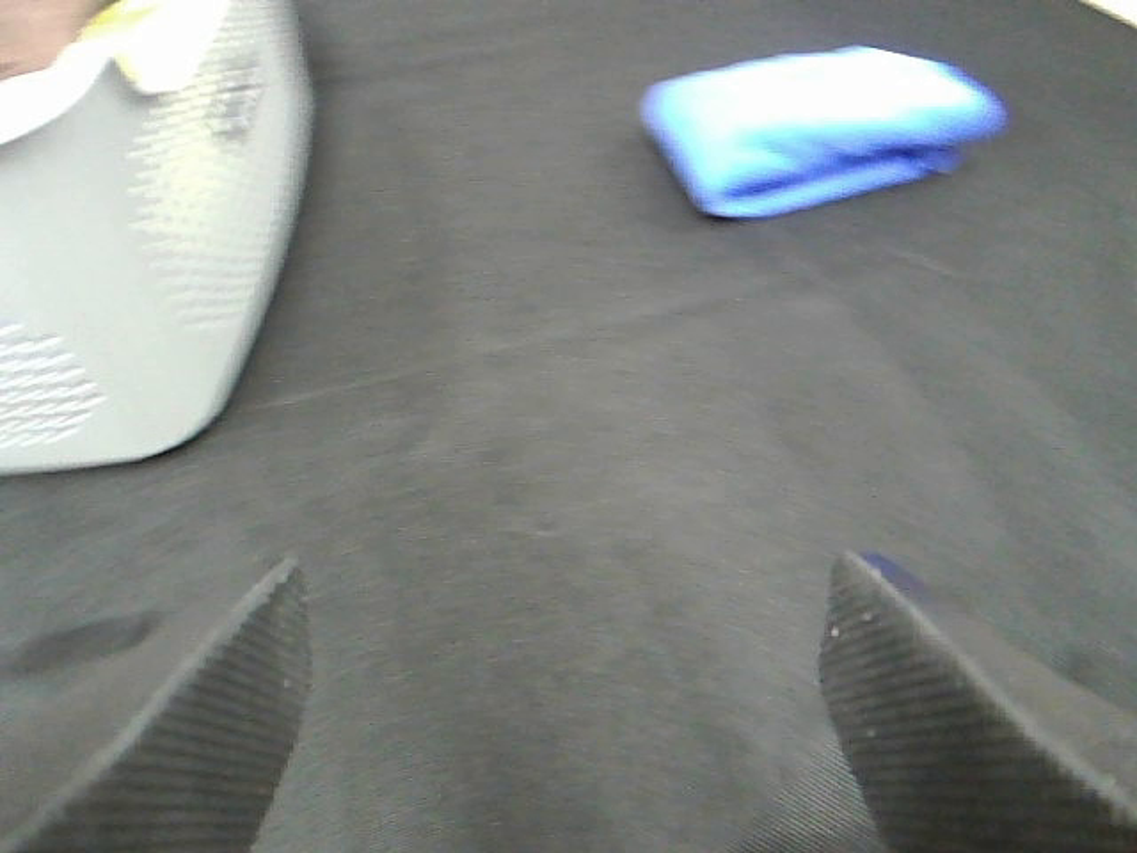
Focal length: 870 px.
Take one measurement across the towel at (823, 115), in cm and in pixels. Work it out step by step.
Real span: about 9.6 cm
Endpoints: (810, 54), (842, 196)
Span in pixels = sqrt((842 - 810)^2 + (196 - 54)^2) = 146 px
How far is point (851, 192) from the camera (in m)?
0.551
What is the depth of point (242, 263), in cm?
45.3
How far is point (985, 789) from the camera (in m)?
0.082
